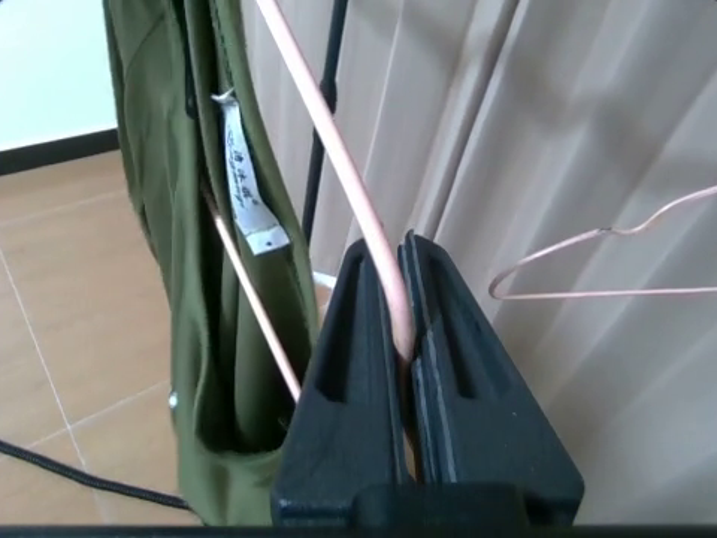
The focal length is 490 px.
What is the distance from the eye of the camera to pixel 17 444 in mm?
1057

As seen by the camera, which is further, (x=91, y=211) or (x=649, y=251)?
(x=91, y=211)

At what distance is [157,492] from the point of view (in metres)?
1.024

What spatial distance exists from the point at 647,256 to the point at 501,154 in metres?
0.260

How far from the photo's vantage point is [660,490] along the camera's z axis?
0.834 metres

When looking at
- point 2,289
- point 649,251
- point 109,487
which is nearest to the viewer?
point 649,251

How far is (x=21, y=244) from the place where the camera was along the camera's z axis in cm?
143.8

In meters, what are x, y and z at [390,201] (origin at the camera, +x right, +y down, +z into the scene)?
(0.069, -0.139, 1.011)

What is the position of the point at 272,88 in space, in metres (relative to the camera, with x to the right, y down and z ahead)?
(-0.194, -0.414, 1.129)

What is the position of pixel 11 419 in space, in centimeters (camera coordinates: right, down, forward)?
(-77.5, 33.6, 109.2)

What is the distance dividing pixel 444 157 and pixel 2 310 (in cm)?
120.3

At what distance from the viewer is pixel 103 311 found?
1.315 meters

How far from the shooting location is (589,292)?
76.2 centimetres

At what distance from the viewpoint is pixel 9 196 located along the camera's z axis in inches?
61.65

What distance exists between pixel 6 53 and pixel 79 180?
1.347ft

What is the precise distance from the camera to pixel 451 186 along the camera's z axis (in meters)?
0.868

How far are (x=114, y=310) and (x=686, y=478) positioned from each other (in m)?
1.323

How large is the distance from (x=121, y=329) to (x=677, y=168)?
4.111 ft

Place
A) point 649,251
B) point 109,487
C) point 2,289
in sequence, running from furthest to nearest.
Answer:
1. point 2,289
2. point 109,487
3. point 649,251

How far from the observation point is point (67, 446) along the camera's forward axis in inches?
42.07

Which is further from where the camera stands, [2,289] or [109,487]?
[2,289]

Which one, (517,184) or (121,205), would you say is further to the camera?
(121,205)

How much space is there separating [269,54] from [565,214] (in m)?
0.732
